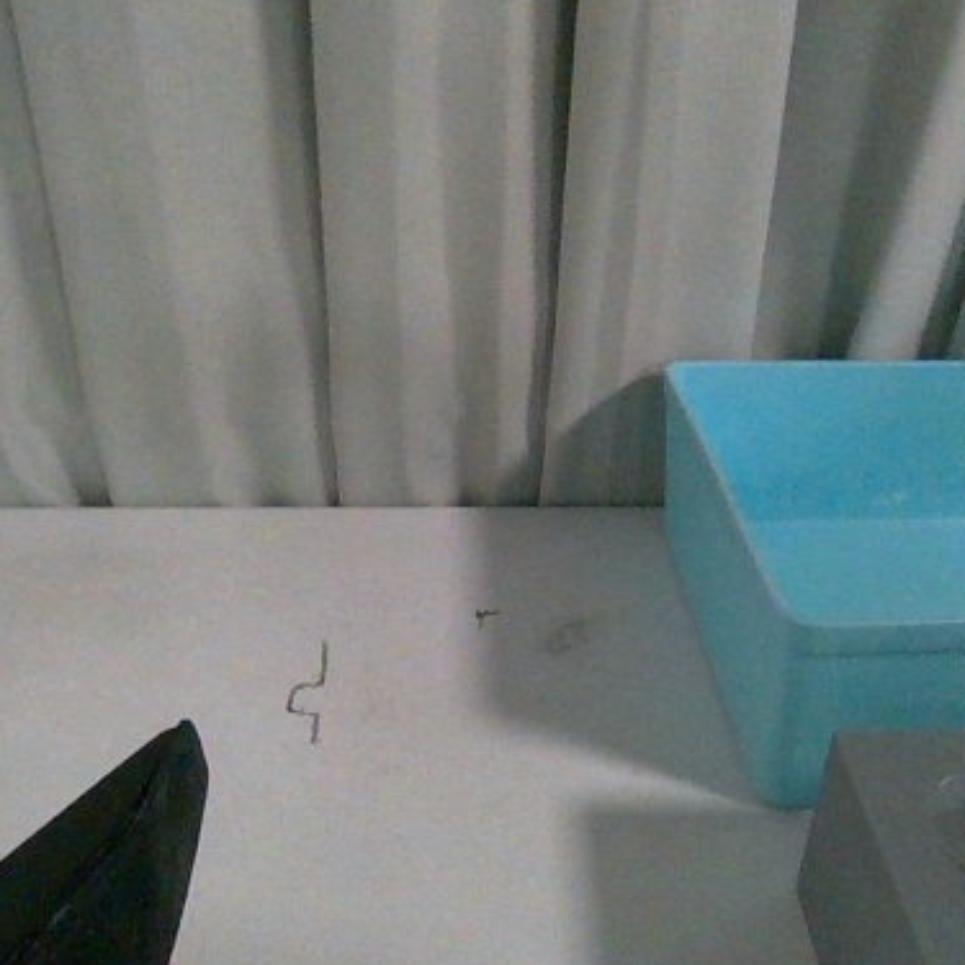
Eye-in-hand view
The separation between the fingertips and the round-recess cube @ [948, 945] measures 222 millimetres.
